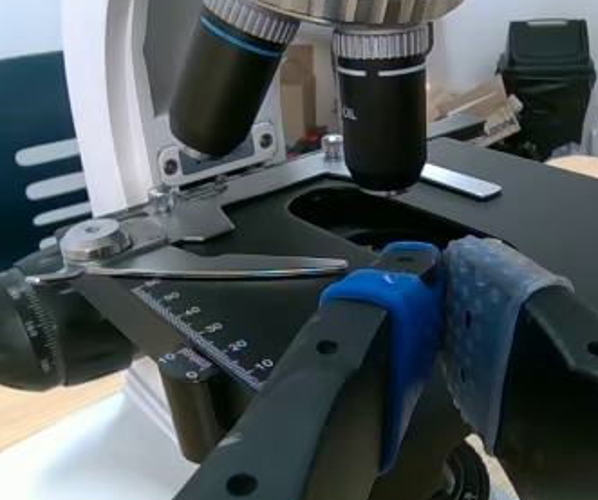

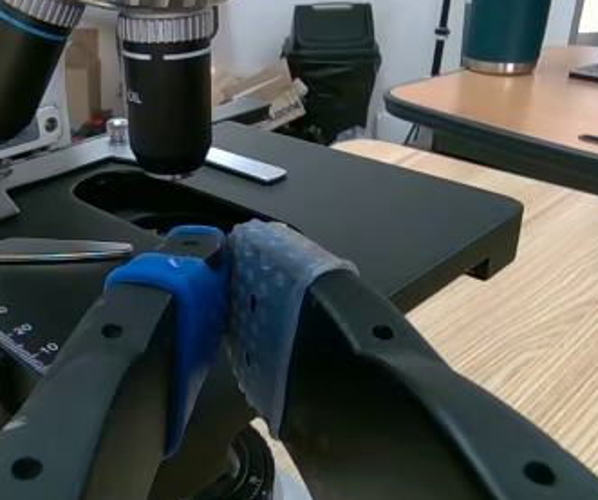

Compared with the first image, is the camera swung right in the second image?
Yes.

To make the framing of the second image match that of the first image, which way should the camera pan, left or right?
Left.

